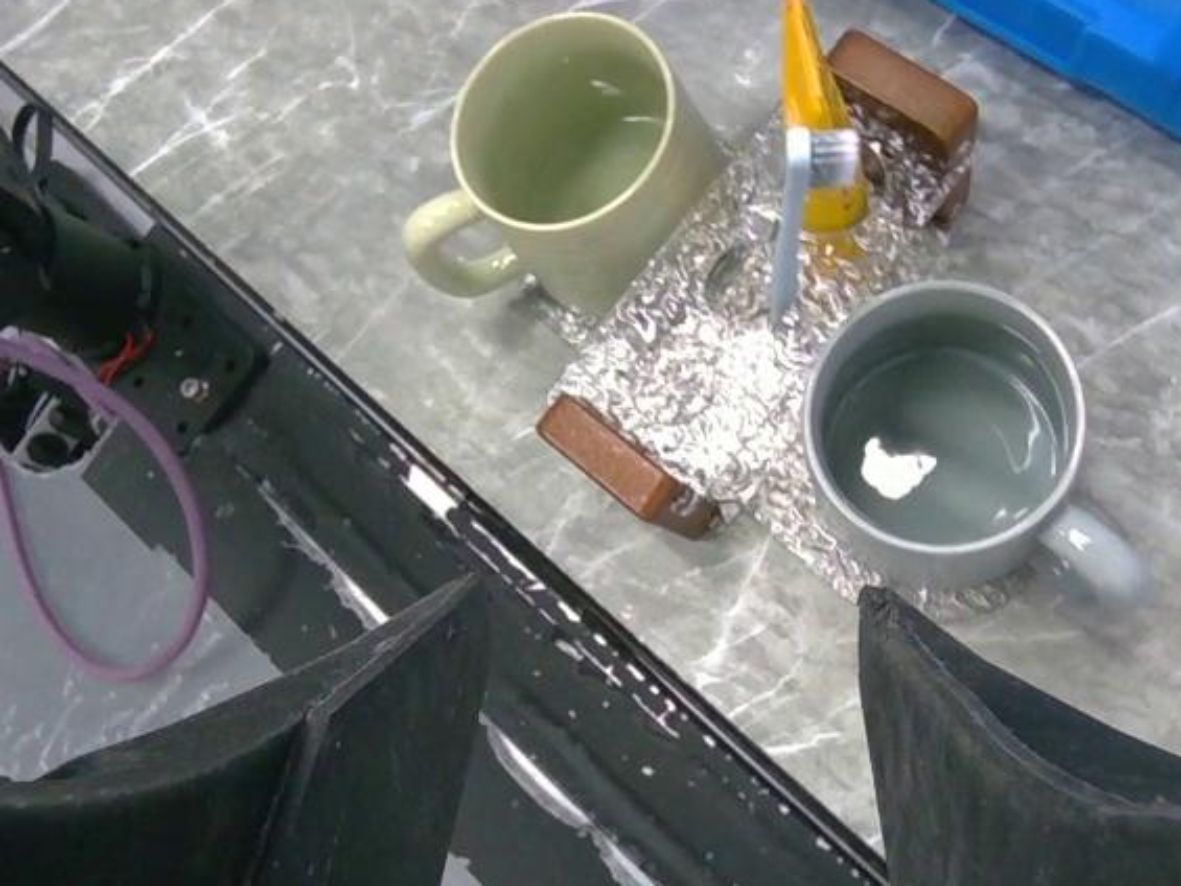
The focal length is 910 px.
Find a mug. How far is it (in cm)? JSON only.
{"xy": [584, 141], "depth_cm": 41.5}
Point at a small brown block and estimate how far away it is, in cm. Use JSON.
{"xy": [663, 502], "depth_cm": 32.4}
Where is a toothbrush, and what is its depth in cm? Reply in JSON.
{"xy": [824, 151], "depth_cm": 21.3}
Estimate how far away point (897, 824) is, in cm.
11.3
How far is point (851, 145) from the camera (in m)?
0.212
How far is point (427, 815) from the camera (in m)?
0.117
